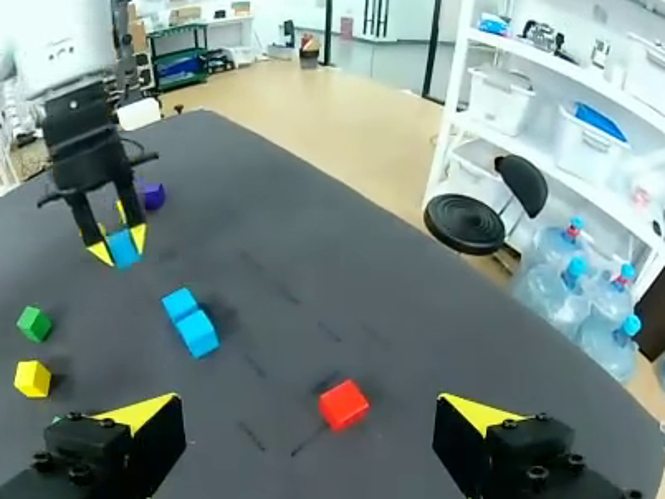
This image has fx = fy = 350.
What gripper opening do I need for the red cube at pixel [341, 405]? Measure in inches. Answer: Around 1.5 inches
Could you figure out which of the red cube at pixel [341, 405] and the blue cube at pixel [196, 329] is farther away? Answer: The blue cube
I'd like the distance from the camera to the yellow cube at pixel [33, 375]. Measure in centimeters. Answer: Around 26.1 centimeters
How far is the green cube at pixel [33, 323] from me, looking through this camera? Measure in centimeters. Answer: Around 31.0 centimeters
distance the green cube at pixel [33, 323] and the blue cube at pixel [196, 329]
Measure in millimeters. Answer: Around 221 millimeters
